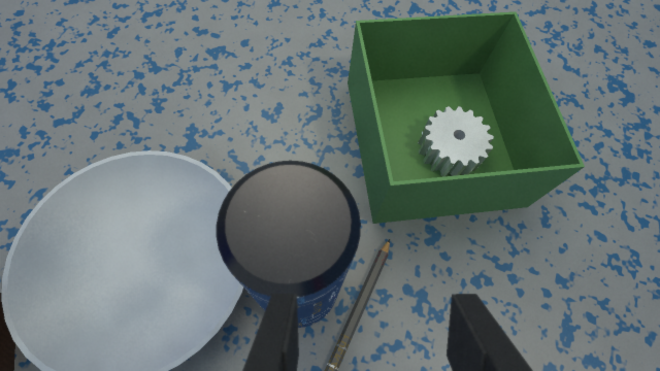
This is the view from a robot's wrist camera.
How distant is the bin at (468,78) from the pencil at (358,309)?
220 mm
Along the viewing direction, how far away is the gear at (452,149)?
281 mm
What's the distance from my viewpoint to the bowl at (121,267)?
256 mm
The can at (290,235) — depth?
137 mm
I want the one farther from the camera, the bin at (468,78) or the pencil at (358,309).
the bin
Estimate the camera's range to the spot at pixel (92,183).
264 mm
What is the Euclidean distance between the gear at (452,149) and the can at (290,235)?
183 mm
